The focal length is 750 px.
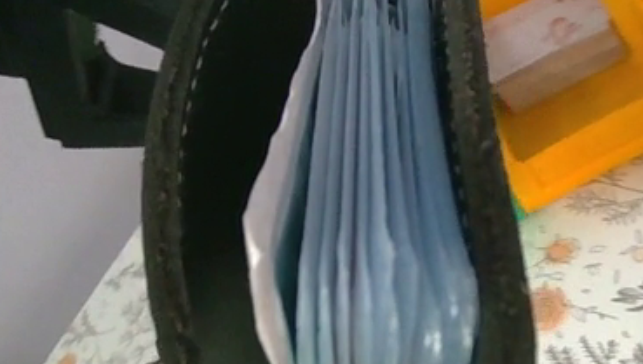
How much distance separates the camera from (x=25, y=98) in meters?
0.647

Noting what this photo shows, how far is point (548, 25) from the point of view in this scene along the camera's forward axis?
48.9 cm

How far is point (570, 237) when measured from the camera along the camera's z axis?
443 millimetres

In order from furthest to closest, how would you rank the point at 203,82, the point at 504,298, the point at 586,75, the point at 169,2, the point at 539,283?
the point at 586,75, the point at 539,283, the point at 169,2, the point at 203,82, the point at 504,298

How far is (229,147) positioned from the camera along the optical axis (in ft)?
0.307

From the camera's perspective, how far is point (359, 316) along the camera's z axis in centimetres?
6.1

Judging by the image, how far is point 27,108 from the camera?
650 mm

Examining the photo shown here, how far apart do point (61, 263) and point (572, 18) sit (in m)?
0.492

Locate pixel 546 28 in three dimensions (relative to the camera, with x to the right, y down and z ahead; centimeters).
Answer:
(14.9, -10.1, 48.8)

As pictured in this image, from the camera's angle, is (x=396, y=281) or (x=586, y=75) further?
(x=586, y=75)

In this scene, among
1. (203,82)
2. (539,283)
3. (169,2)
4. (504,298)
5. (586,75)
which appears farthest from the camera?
(586,75)

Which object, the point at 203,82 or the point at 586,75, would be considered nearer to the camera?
the point at 203,82

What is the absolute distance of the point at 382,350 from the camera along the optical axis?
0.060 meters

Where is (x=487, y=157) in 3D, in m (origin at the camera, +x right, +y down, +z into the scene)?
(0.015, -0.002, 0.067)

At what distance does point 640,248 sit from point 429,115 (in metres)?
0.388

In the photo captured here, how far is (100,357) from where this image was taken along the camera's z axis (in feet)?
2.059

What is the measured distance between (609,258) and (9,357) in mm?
534

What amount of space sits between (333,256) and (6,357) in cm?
70.3

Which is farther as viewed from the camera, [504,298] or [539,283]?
[539,283]

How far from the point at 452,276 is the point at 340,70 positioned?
0.078 ft

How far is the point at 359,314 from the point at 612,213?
1.356ft

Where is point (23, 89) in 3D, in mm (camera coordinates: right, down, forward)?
(-244, -75, 645)

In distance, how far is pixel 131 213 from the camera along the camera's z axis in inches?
28.92
